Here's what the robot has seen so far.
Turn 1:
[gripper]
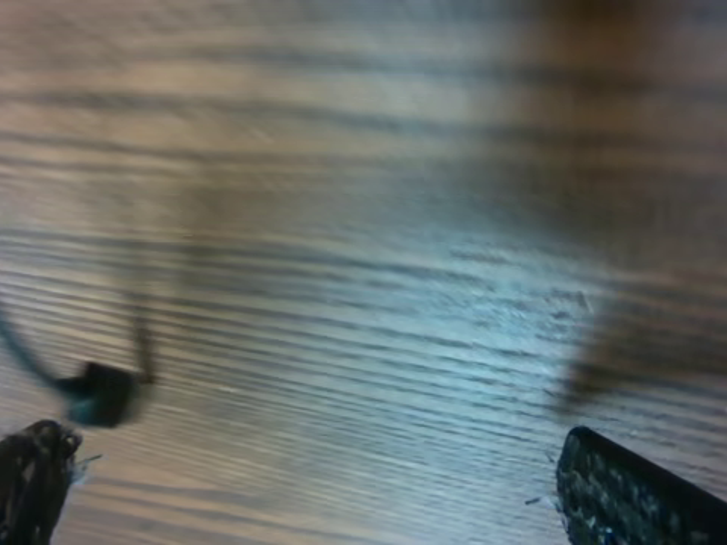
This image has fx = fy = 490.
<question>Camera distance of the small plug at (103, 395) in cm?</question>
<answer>14.7</answer>
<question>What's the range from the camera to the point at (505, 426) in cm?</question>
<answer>11.2</answer>
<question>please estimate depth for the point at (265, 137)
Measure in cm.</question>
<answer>9.1</answer>
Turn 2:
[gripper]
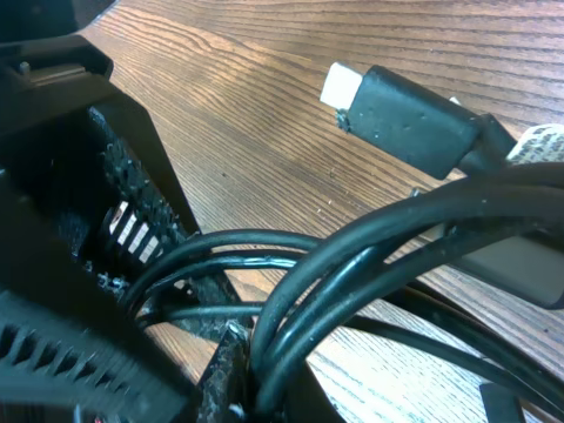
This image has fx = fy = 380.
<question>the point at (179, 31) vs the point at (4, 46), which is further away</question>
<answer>point at (179, 31)</answer>
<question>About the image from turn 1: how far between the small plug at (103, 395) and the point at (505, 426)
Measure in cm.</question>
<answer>11.8</answer>
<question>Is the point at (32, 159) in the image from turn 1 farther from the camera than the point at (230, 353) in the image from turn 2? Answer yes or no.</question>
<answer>yes</answer>
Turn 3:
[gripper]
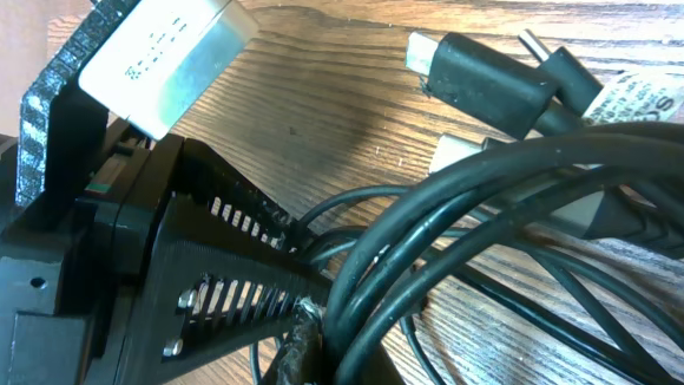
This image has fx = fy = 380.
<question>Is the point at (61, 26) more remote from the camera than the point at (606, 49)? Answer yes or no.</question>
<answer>yes</answer>
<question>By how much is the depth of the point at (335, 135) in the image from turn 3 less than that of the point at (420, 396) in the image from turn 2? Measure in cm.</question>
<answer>4.1</answer>
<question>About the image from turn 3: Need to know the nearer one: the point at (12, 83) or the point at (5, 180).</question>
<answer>point at (5, 180)</answer>
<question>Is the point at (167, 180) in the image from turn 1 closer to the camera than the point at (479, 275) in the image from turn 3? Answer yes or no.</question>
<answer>yes</answer>
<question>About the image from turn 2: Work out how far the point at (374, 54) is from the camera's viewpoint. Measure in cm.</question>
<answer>25.2</answer>
